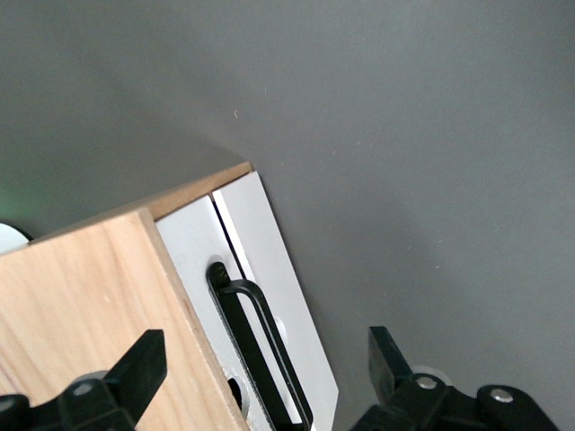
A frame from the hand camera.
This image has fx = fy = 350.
distance left right from fingers to the handle @ <260, 351>? Answer: 1.6 centimeters to the left, roughly.
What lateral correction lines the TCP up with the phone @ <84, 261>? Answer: I'd need a view that shows the phone, and this one doesn't.
